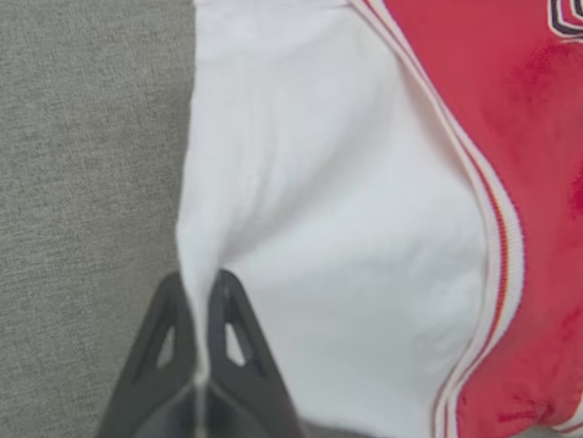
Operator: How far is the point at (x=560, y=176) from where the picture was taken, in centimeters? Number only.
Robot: 24.2
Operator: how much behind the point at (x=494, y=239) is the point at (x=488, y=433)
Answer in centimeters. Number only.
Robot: 3.3
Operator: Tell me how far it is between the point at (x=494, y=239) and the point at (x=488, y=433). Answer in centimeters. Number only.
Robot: 7.6
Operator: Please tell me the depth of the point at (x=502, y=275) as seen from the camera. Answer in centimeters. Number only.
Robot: 18.3
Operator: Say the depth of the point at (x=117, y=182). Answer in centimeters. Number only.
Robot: 20.2
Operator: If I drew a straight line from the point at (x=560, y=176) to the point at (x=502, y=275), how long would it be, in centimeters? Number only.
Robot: 7.7
